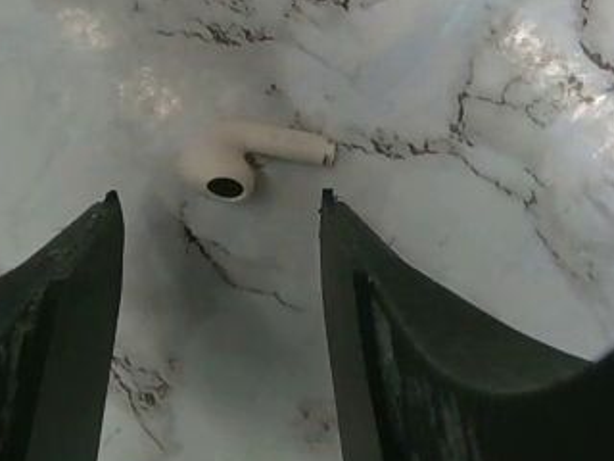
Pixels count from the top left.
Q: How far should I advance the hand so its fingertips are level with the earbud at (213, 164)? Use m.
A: 0.013
